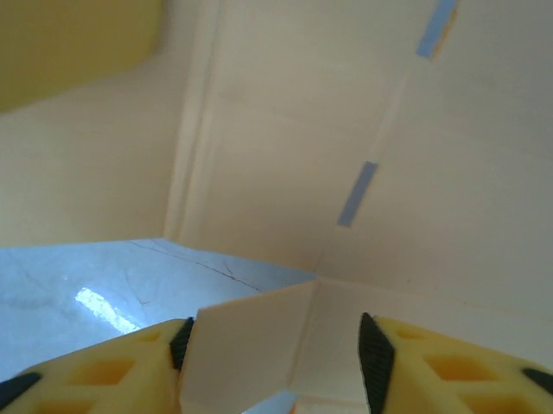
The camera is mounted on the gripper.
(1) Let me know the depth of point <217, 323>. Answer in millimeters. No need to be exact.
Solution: Approximately 82 mm.
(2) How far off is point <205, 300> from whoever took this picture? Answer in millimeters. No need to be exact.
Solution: Approximately 140 mm.
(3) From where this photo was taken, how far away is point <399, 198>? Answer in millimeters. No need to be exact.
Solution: Approximately 110 mm.
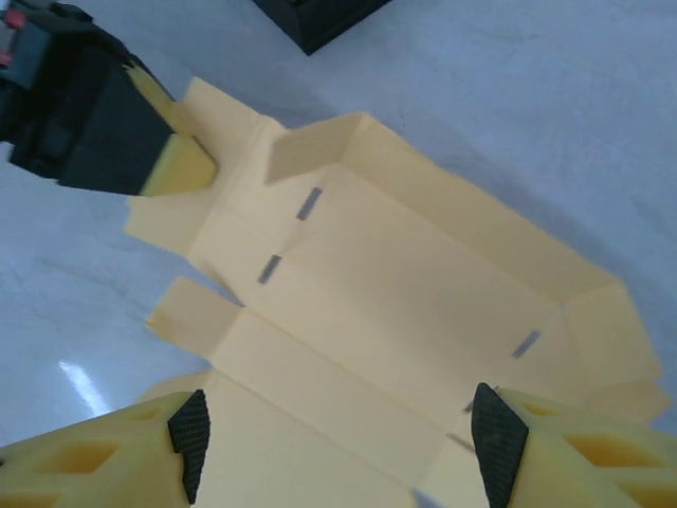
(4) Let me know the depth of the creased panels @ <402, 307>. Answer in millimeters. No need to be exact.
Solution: Approximately 251 mm.
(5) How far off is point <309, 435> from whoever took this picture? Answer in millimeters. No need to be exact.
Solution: Approximately 255 mm.
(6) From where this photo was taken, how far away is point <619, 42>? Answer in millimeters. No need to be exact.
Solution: Approximately 340 mm.
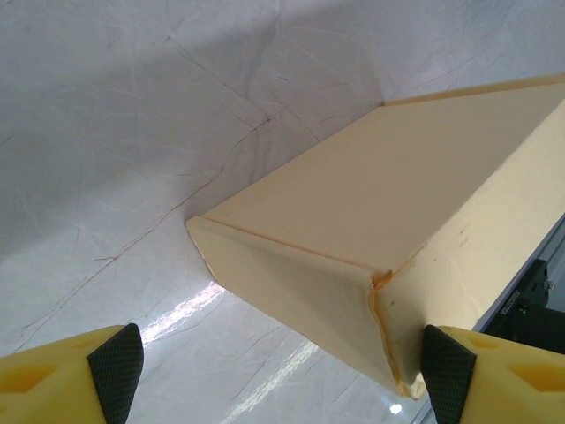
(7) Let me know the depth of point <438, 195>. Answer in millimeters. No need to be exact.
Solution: Approximately 99 mm.
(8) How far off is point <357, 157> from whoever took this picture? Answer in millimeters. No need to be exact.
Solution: Approximately 151 mm.
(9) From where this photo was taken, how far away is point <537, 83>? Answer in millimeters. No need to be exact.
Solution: Approximately 153 mm.
